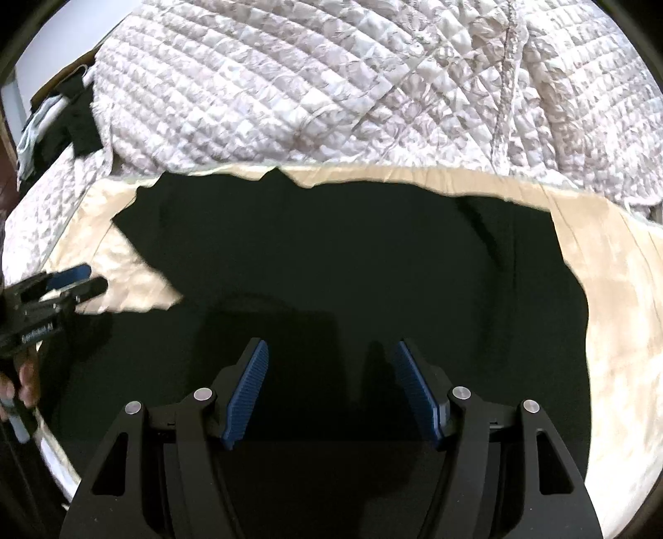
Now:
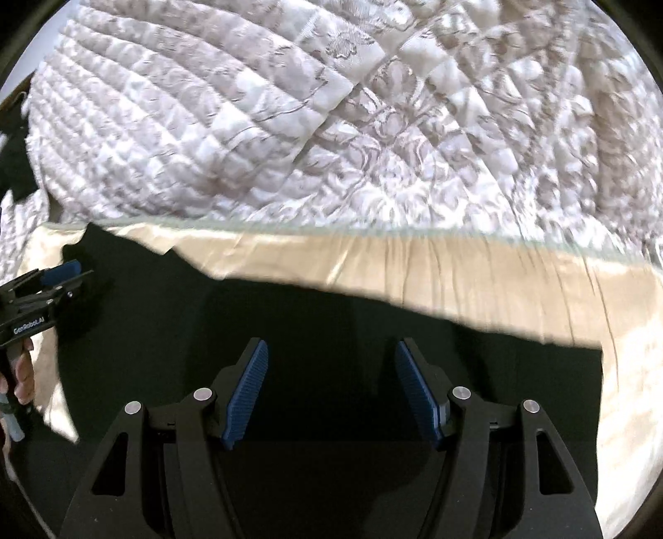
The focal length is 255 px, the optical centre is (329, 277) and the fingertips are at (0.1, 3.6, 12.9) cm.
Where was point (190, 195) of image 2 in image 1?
[273, 148]
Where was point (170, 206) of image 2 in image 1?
[253, 157]
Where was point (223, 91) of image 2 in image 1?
[311, 81]
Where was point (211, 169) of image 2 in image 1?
[298, 128]
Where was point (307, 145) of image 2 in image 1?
[361, 119]
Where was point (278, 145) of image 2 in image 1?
[346, 116]
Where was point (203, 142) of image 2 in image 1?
[293, 111]
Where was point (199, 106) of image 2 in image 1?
[290, 88]
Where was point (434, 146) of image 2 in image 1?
[437, 124]
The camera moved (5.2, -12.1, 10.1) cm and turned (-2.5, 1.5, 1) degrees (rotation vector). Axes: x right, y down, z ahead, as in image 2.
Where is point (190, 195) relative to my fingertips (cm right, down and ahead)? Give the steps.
Same point in image 1: (273, 148)
Lens distortion: too large to triangulate
Depth by eye ≈ 23.4 cm
Right of the camera ≈ -14.9 cm
Down from the camera ≈ -8.8 cm
Offset = (right, down, depth) - fingertips = (-14.9, -8.8, 23.4) - (0.1, 3.6, 12.9) = (-15.0, -12.4, 10.5) cm
Would closing now pinch that exact spot? no
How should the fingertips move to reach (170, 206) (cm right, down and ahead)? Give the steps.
Same point in image 1: (253, 157)
Lens distortion: too large to triangulate
Depth by eye ≈ 24.7 cm
Right of the camera ≈ -18.5 cm
Down from the camera ≈ -8.3 cm
Offset = (right, down, depth) - fingertips = (-18.5, -8.3, 24.7) - (0.1, 3.6, 12.9) = (-18.6, -11.9, 11.8) cm
Would closing now pinch that exact spot? no
